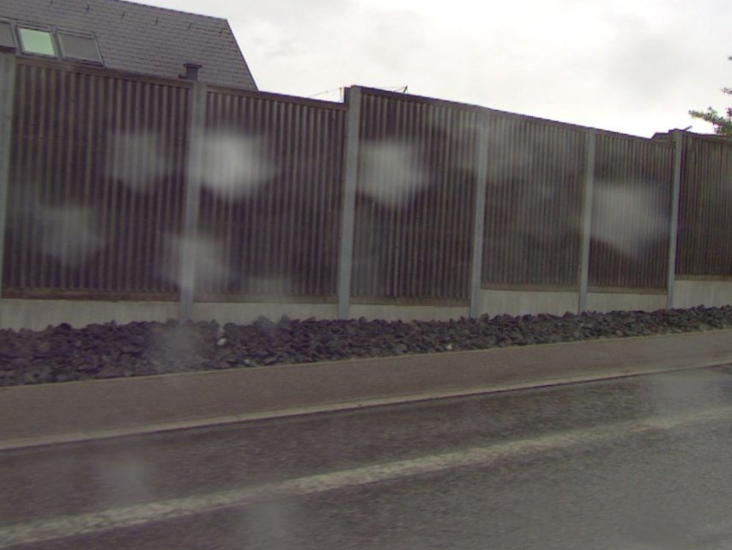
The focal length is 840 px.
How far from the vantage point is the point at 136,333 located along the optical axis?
8.93m

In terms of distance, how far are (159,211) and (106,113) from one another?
1240 mm

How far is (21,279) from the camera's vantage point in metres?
8.63

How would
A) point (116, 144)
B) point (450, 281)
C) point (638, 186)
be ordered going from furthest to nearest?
point (638, 186), point (450, 281), point (116, 144)

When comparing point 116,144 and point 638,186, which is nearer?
point 116,144

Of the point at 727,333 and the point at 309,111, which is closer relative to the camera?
the point at 309,111

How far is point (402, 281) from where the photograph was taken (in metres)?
11.9

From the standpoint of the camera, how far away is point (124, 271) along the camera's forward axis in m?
9.31

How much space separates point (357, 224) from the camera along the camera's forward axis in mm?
11358

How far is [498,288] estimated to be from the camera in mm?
13108

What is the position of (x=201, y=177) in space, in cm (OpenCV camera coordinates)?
(-195, -111, 982)

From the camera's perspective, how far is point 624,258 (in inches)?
597

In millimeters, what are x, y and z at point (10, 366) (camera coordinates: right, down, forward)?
(-3689, 943, 8376)

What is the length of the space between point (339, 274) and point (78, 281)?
141 inches

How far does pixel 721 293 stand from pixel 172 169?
11.8 meters

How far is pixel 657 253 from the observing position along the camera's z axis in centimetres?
1588

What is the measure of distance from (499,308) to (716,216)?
6.22 m

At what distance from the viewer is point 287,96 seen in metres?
10.5

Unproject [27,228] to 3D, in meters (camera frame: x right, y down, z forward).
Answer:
(-3.61, -0.47, 8.57)

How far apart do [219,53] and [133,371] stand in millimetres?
23863

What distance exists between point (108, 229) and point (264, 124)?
2402 millimetres

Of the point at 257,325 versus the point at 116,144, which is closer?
the point at 116,144

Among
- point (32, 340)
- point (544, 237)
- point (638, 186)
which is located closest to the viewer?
point (32, 340)
